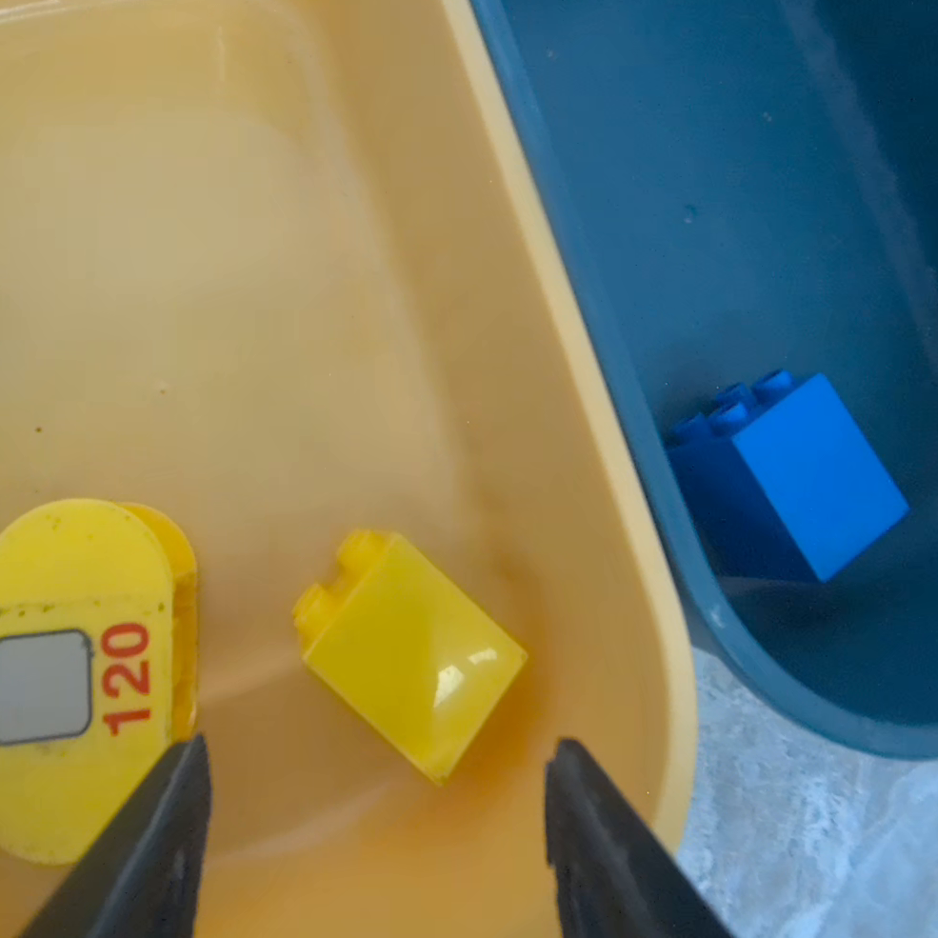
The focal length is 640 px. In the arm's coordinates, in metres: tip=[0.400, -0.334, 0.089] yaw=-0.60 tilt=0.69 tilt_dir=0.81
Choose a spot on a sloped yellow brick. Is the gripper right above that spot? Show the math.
Sloped yellow brick: pixel (410, 658)
Where the gripper would land: (347, 716)
Gap right in the picture ≈ 0.013 m
Gap up in the picture ≈ 0.010 m
Picture right, in the arm's axes = (cos(yaw), sin(yaw)) = (cos(-0.60), sin(-0.60)) = (0.825, -0.565)
Picture up, in the arm's axes = (-sin(yaw), cos(yaw)) = (0.565, 0.825)
Move = gap right * picture right + gap up * picture up = 0.013 * (0.825, -0.565) + 0.010 * (0.565, 0.825) = (0.016, 0.001) m
Goal = tip + move = (0.400, -0.334) + (0.016, 0.001) = (0.416, -0.333) m
Length of the move = sqrt(0.016^2 + 0.001^2) = 0.016 m
Lined up (within 0.02 m)? 0.016 < 0.02, so yes
